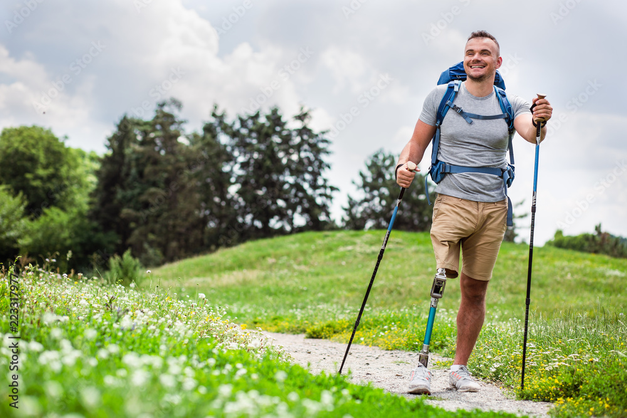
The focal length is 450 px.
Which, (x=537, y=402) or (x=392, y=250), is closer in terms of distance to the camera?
(x=537, y=402)

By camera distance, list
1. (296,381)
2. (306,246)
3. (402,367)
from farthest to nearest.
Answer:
(306,246), (402,367), (296,381)

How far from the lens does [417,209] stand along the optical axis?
40.5 metres

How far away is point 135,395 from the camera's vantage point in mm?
2012

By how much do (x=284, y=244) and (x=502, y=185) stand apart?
21.8m

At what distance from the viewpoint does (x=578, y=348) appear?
15.0 feet

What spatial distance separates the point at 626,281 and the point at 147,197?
3675 cm

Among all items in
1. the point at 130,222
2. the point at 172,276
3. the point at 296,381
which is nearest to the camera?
the point at 296,381

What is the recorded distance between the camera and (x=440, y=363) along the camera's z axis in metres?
5.56

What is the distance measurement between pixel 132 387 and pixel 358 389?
185 centimetres

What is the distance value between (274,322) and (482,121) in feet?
21.9

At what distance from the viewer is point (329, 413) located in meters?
2.50

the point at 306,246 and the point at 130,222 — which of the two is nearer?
the point at 306,246

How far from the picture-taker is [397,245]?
919 inches

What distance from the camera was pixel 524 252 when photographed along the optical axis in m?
21.4

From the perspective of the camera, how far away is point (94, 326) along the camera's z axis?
11.6ft

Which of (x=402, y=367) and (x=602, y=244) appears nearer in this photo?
(x=402, y=367)

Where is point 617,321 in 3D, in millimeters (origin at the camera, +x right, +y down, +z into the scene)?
(3755, 1392, 5551)

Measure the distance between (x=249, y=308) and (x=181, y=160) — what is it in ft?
106

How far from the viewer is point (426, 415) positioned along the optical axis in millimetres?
3121

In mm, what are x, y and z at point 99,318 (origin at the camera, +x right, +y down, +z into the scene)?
(-1686, 859, 3543)

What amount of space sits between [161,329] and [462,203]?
2.96m

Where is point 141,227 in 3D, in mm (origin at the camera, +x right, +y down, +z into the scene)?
(-16126, 1704, 42156)
